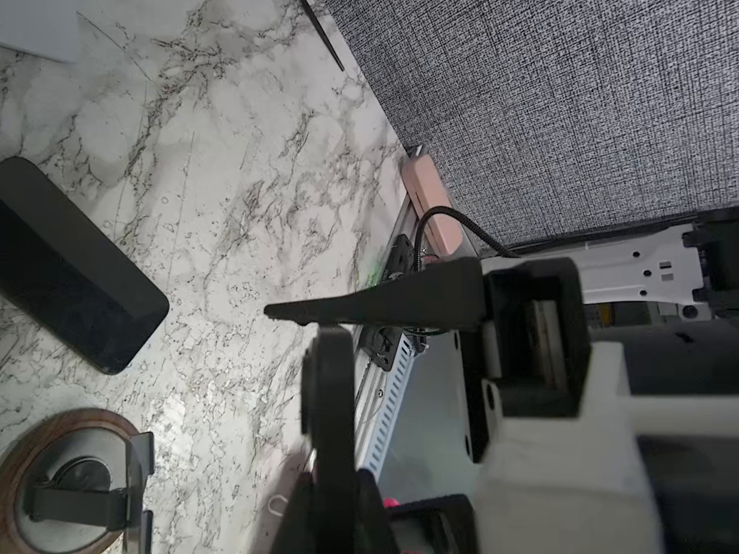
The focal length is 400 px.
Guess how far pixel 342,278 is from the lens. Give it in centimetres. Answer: Pixel 342,278 has a depth from the camera of 51.9 cm.
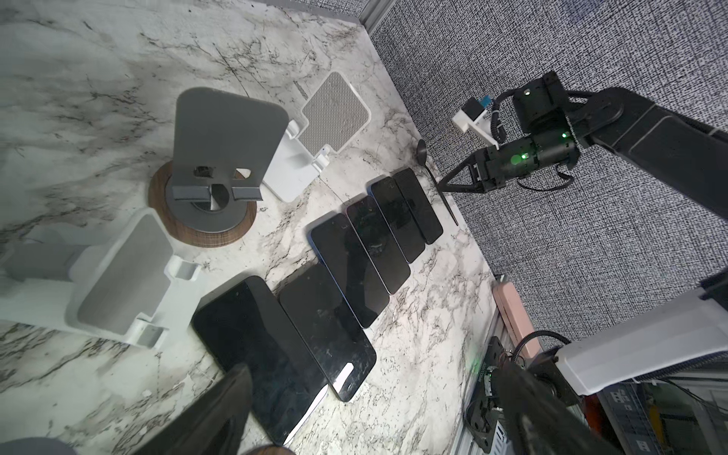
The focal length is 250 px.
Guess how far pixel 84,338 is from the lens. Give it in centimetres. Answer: Pixel 84,338 has a depth from the camera of 18.6 cm.
